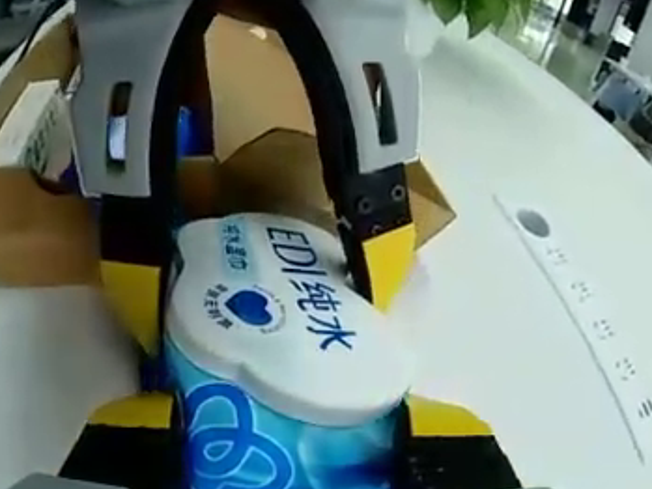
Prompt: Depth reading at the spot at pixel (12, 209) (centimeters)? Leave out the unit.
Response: 14.9

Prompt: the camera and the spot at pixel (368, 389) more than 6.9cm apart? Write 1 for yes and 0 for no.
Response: 1

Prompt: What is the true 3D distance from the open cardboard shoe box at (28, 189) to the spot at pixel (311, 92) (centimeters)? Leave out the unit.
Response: 14.0

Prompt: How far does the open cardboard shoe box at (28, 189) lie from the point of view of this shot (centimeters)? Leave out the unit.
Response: 14.5

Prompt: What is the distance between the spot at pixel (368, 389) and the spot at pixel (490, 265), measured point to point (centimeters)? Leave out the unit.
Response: 23.6

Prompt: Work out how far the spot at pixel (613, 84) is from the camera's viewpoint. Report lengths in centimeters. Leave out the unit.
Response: 284.0

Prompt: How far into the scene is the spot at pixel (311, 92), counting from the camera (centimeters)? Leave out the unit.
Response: 11.5

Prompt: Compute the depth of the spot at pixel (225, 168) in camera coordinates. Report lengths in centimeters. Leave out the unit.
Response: 17.2

